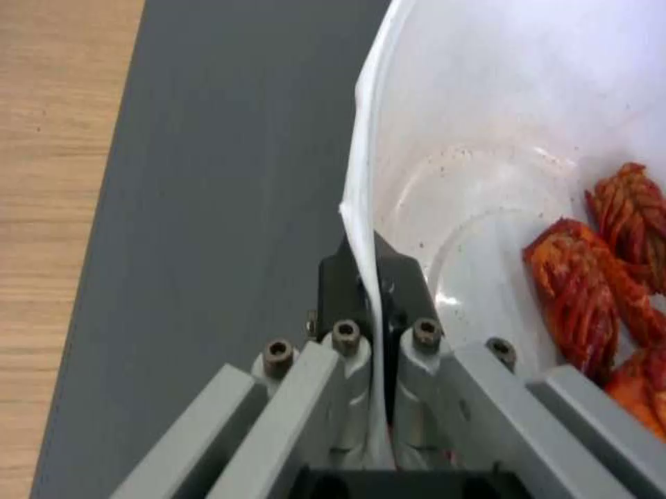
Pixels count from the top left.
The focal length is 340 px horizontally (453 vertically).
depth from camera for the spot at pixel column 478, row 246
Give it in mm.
202 millimetres.
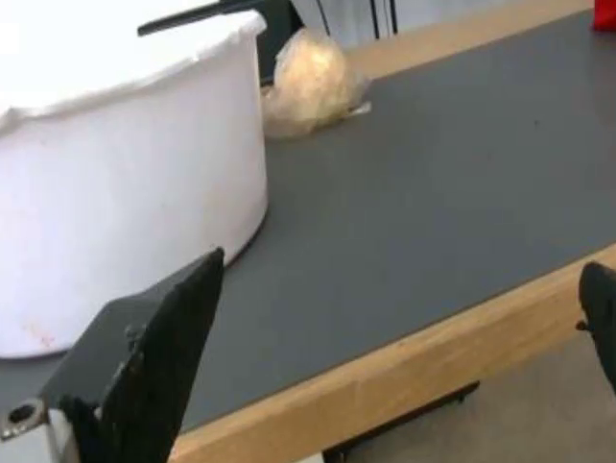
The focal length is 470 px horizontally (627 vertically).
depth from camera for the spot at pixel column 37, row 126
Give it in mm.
200 millimetres.
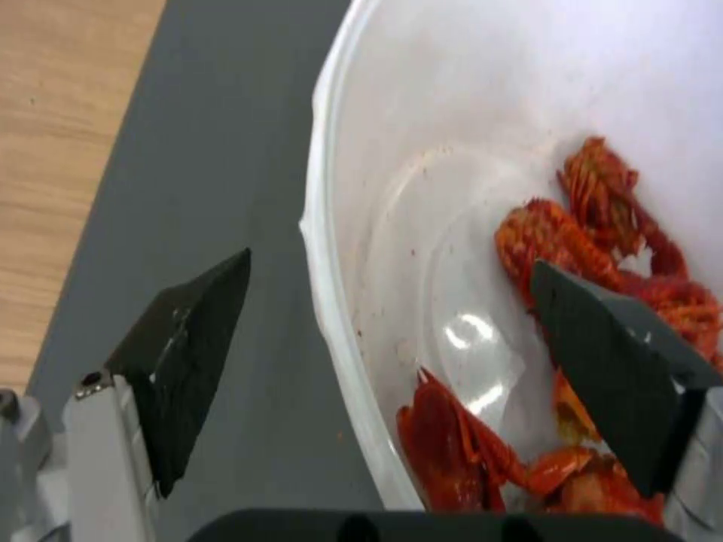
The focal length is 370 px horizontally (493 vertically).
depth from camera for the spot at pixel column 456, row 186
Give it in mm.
209 millimetres.
